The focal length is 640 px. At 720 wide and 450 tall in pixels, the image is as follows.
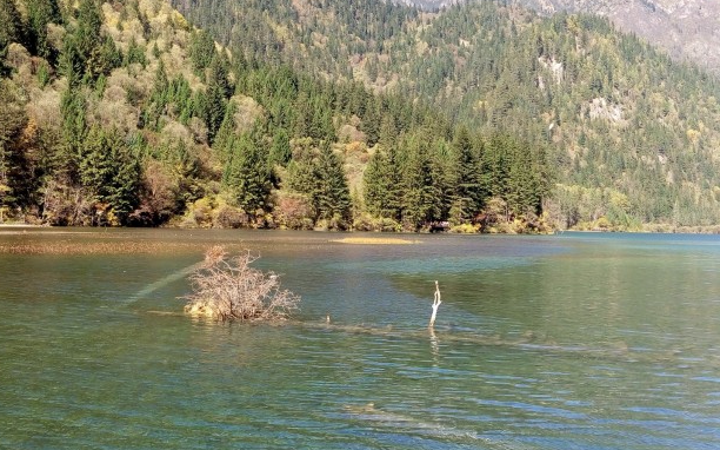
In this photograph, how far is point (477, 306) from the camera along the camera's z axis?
40.5 meters

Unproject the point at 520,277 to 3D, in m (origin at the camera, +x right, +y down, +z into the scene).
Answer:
(14.84, 4.84, 59.50)

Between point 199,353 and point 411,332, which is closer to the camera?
point 199,353

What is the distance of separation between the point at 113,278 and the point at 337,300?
723 inches

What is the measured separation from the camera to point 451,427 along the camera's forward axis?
17.1 m

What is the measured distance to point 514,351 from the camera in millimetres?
27495

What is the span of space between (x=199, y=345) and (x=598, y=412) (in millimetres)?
15554

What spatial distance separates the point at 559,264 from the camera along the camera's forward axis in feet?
250

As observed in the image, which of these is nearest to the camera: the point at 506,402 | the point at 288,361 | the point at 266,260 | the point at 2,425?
the point at 2,425

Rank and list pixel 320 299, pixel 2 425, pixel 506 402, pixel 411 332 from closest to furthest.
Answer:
pixel 2 425 < pixel 506 402 < pixel 411 332 < pixel 320 299

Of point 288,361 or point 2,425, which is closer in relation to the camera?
point 2,425

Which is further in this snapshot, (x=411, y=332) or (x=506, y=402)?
(x=411, y=332)

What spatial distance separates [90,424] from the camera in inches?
645

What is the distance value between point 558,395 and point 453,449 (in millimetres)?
6560

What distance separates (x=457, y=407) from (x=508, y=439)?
2870mm

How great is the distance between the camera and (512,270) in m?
66.6

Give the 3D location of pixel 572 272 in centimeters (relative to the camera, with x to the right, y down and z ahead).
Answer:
(2171, 487, 6586)

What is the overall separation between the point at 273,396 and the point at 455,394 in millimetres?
5713

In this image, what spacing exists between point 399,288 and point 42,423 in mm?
34202

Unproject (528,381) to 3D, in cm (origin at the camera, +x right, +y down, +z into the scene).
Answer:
(585, 540, 2240)

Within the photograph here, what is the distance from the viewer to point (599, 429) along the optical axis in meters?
17.3

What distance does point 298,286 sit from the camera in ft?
154

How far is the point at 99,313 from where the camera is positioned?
33.1 m
